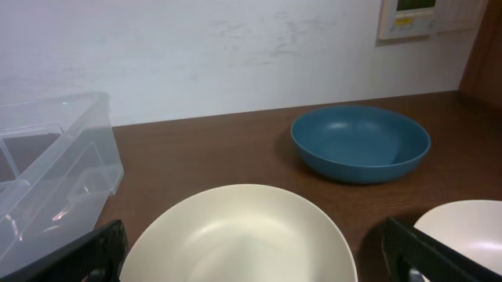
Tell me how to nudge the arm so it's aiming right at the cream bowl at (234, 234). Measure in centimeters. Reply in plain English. Needs 1.7 centimeters to the left and 15.2 centimeters down to point at the cream bowl.
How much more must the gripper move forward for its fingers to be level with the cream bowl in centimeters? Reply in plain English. 15.1 centimeters forward.
